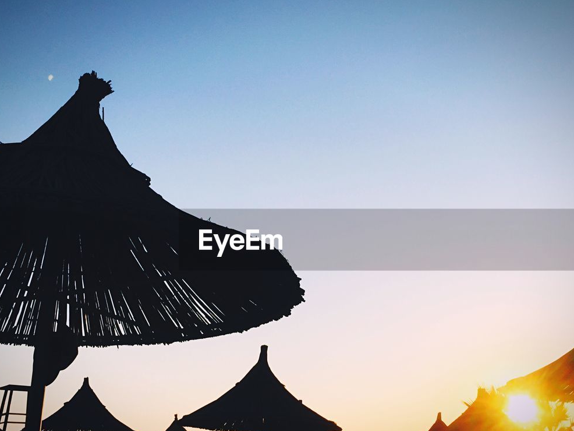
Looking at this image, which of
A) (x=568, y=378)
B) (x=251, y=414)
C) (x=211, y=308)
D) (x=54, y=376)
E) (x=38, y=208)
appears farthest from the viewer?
(x=251, y=414)

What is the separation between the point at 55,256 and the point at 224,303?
54.2 inches

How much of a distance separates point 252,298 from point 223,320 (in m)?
0.51

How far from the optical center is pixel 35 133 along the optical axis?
14.4ft

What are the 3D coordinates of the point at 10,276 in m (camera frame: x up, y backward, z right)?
(-0.52, -4.74, -2.35)

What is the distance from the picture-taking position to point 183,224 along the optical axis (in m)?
3.71

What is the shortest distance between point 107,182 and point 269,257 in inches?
49.7

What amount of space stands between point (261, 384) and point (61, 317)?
7029 millimetres

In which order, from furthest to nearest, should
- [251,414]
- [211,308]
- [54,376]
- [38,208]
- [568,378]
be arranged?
[251,414]
[568,378]
[211,308]
[54,376]
[38,208]

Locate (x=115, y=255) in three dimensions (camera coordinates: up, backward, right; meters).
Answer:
(-0.32, -4.41, -1.35)

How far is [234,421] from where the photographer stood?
1086 cm

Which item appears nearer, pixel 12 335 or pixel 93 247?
pixel 93 247

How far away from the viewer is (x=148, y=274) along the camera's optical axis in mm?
4534

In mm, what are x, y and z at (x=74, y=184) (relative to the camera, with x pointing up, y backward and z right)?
(197, -3598, -1362)

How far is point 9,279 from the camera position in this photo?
4761 millimetres

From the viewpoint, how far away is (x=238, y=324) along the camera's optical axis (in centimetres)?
483

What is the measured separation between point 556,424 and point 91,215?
3182 centimetres

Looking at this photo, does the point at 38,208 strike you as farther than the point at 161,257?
No

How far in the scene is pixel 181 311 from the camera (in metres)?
4.92

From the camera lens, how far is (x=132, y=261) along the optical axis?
175 inches

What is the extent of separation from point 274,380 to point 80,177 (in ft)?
29.5

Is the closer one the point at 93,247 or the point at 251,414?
the point at 93,247

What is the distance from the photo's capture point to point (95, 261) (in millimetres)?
4599
